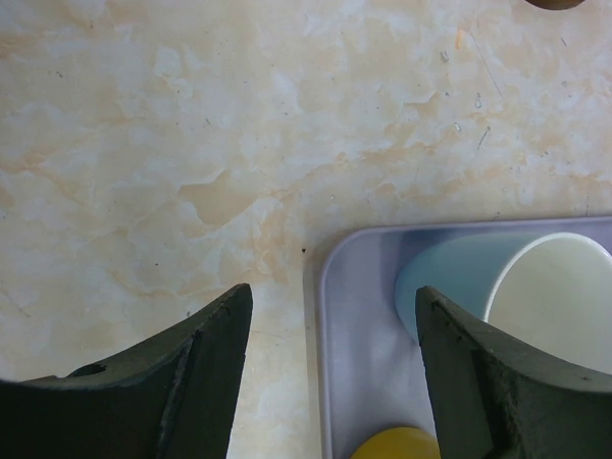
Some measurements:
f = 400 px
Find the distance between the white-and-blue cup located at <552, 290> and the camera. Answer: 207mm.
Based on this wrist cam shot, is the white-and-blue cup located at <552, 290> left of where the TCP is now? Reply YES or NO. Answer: NO.
